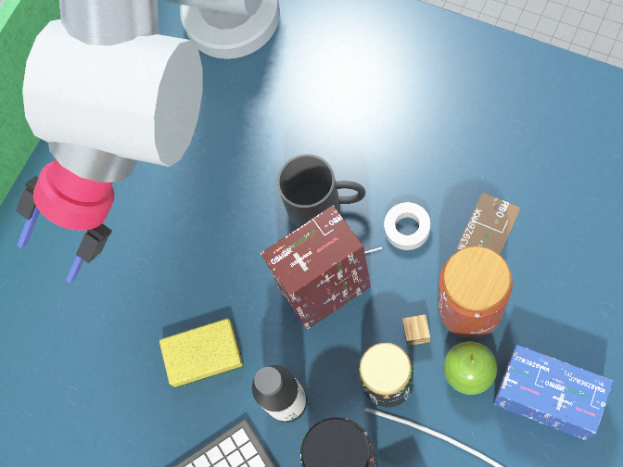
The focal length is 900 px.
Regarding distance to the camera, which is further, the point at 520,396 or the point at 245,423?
the point at 245,423

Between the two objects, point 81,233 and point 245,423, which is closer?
point 245,423

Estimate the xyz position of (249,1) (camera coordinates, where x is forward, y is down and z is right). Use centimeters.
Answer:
(120.1, -31.2, -8.3)

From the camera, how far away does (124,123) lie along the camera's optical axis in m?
0.731

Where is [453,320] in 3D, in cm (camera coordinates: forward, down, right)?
(107.3, 10.3, 17.0)

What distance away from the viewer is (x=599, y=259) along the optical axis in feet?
3.772

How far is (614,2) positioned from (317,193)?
1357 millimetres

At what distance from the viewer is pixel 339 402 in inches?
44.34

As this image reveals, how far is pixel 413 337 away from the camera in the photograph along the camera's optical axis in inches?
43.84

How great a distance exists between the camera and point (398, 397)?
1.059 m

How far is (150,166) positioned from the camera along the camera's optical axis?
1.265 meters

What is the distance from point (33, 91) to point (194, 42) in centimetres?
58.6

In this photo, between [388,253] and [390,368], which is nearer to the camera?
[390,368]

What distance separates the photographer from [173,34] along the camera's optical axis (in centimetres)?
133.2

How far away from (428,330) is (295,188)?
267mm

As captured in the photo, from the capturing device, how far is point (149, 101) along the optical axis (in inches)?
28.31

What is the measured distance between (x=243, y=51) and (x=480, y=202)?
403 millimetres
